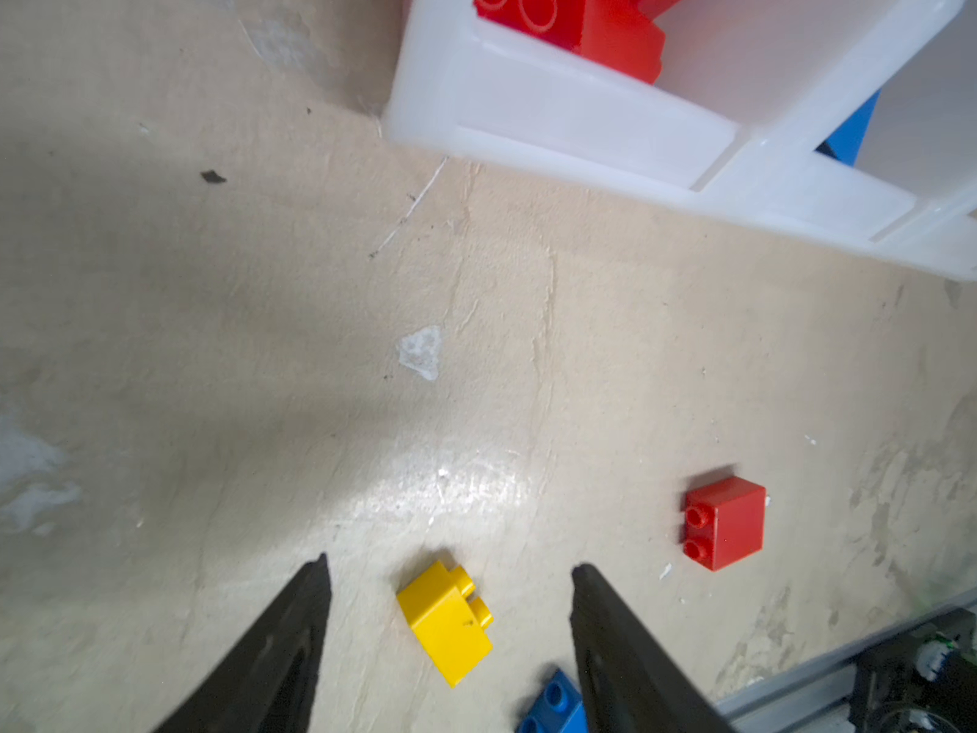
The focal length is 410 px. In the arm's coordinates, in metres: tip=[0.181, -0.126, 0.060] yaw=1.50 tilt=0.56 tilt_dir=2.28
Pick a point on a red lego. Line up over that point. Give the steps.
Red lego: at (722, 507)
Spot straight below the gripper: (388, 503)
Gap right in the image ~ 0.156 m
Gap up in the image ~ -0.023 m
Image right, in the arm's axes = (cos(yaw), sin(yaw)) = (cos(1.50), sin(1.50)) = (0.071, 0.997)
Image up, in the arm's axes = (-sin(yaw), cos(yaw)) = (-0.997, 0.071)
Move = gap right * image right + gap up * image up = 0.156 * (0.071, 0.997) + (-0.023) * (-0.997, 0.071) = (0.034, 0.154) m
New position = tip + move = (0.181, -0.126) + (0.034, 0.154) = (0.215, 0.028) m
Length of the move = sqrt(0.034**2 + 0.154**2) = 0.158 m
Already lined up (within 0.02 m)? 0.158 >= 0.02, so no
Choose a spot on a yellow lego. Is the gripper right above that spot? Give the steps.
Yellow lego: at (449, 622)
Spot straight below the gripper: (388, 503)
Gap right in the image ~ 0.017 m
Gap up in the image ~ -0.035 m
Image right, in the arm's axes = (cos(yaw), sin(yaw)) = (cos(1.50), sin(1.50)) = (0.071, 0.997)
Image up, in the arm's axes = (-sin(yaw), cos(yaw)) = (-0.997, 0.071)
Move = gap right * image right + gap up * image up = 0.017 * (0.071, 0.997) + (-0.035) * (-0.997, 0.071) = (0.036, 0.014) m
New position = tip + move = (0.181, -0.126) + (0.036, 0.014) = (0.217, -0.112) m
Length of the move = sqrt(0.036**2 + 0.014**2) = 0.039 m
Lined up (within 0.02 m)? 0.039 >= 0.02, so no
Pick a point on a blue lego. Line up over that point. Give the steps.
Blue lego: at (567, 708)
Spot straight below the gripper: (388, 503)
Gap right in the image ~ 0.070 m
Gap up in the image ~ -0.088 m
Image right, in the arm's axes = (cos(yaw), sin(yaw)) = (cos(1.50), sin(1.50)) = (0.071, 0.997)
Image up, in the arm's axes = (-sin(yaw), cos(yaw)) = (-0.997, 0.071)
Move = gap right * image right + gap up * image up = 0.070 * (0.071, 0.997) + (-0.088) * (-0.997, 0.071) = (0.093, 0.064) m
New position = tip + move = (0.181, -0.126) + (0.093, 0.064) = (0.274, -0.062) m
Length of the move = sqrt(0.093**2 + 0.064**2) = 0.113 m
Already lined up (within 0.02 m)? 0.113 >= 0.02, so no
